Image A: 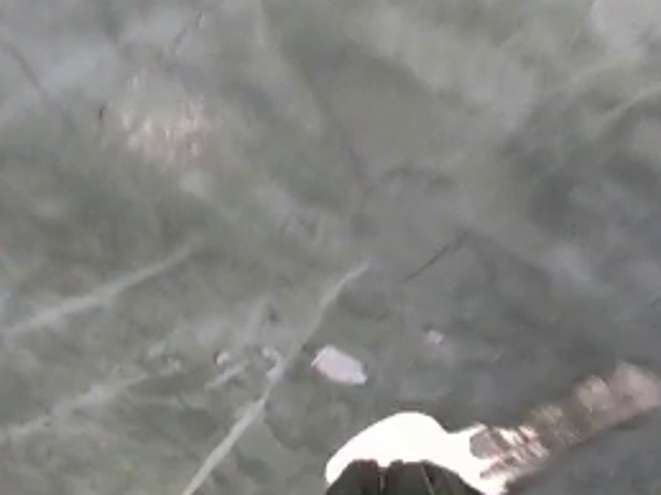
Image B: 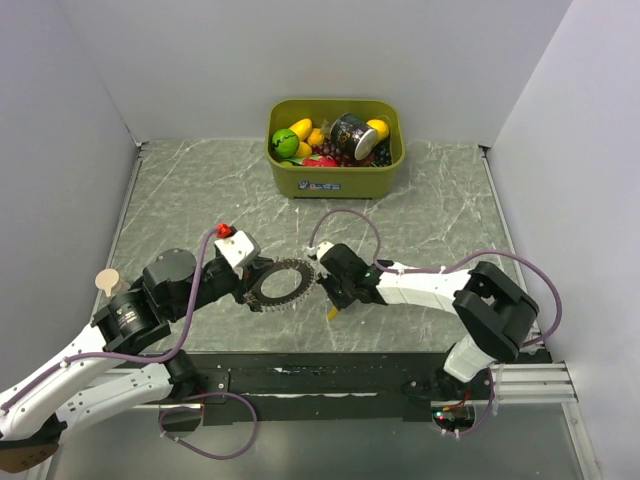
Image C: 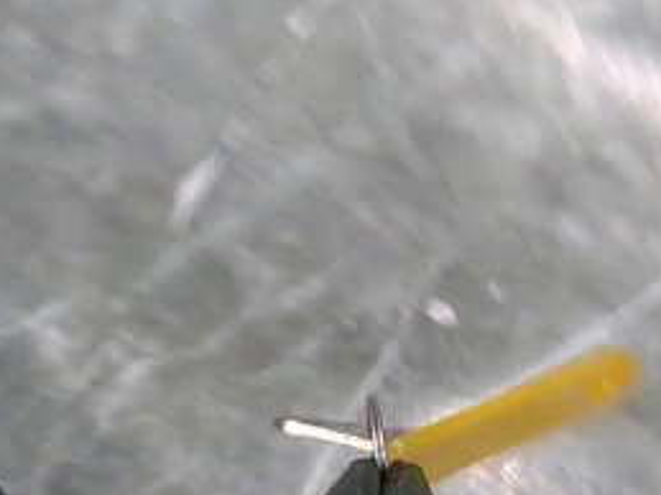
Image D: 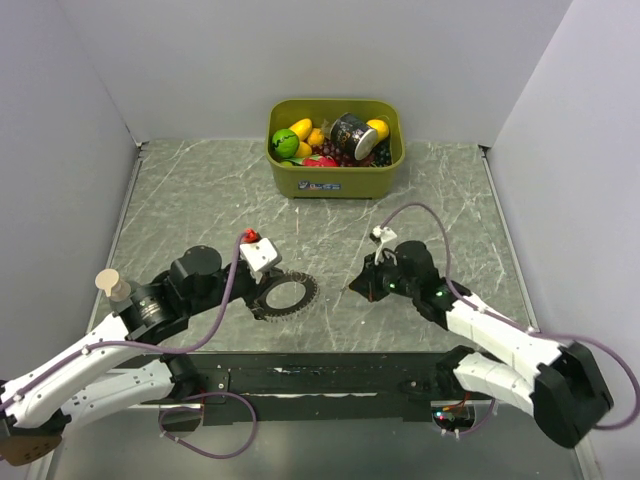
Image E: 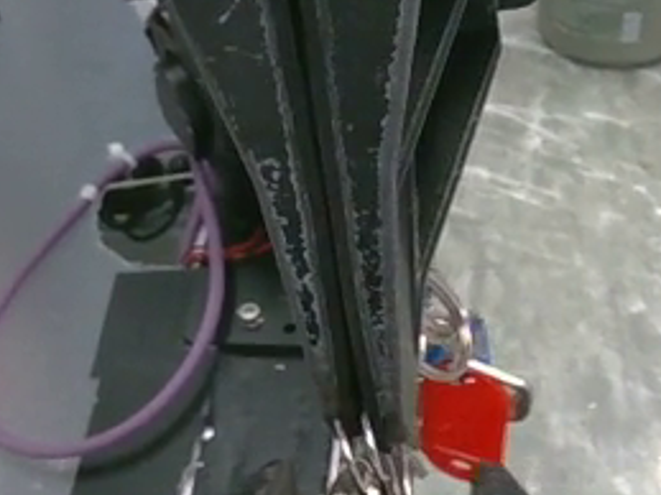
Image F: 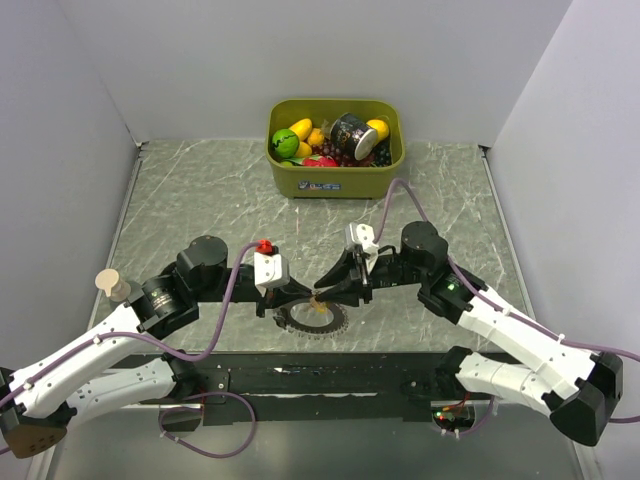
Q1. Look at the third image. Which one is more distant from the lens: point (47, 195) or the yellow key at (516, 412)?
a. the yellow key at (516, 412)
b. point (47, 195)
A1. b

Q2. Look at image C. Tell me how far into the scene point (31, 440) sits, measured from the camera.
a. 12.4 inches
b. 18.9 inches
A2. a

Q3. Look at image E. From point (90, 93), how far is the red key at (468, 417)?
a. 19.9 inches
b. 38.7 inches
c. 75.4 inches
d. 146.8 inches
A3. a

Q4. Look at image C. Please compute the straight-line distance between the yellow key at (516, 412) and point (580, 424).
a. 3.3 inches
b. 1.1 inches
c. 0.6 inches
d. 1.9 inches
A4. c

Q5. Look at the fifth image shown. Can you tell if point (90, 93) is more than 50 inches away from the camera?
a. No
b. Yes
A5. a

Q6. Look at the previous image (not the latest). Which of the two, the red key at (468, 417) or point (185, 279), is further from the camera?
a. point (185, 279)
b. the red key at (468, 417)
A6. a

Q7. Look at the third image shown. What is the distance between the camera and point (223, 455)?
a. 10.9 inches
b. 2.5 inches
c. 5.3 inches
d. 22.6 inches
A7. a

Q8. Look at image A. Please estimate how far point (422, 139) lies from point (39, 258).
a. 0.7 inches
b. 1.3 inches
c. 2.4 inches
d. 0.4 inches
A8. c

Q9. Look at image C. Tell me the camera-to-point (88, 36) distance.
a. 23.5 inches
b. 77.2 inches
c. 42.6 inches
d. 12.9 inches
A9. d

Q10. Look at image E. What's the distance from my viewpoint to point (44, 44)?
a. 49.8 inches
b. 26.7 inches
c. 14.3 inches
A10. b

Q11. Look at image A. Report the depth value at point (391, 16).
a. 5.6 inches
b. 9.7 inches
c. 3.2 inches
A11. a

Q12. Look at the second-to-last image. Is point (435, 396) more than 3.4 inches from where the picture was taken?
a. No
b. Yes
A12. b

